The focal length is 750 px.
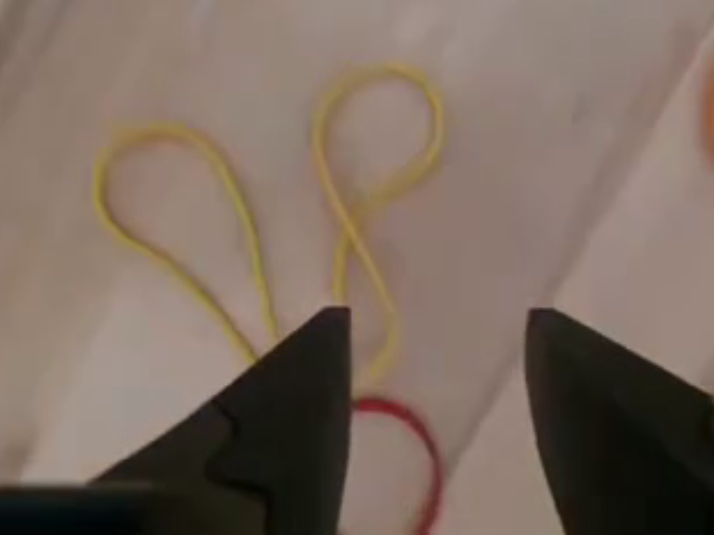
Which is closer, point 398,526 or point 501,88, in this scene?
point 501,88

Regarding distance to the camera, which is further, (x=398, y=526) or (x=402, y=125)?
(x=398, y=526)

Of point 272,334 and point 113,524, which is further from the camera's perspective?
point 272,334

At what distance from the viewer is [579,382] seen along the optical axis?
0.272 feet

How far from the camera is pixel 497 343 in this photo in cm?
17.8

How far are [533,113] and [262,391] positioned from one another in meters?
0.111

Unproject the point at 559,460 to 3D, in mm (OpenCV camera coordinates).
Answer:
(25, 24, 92)

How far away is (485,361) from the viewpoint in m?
0.179

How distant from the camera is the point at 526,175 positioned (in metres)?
0.169

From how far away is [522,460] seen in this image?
186mm

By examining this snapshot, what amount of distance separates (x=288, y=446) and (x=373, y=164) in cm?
10.6

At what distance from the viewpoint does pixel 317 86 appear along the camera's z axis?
16.1 centimetres

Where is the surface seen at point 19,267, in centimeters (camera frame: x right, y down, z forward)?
(-7.4, 0.0, 16.5)

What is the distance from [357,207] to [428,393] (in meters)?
0.048

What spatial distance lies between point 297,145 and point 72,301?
61mm

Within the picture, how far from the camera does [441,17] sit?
15.9 centimetres

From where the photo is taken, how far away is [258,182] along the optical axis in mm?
165
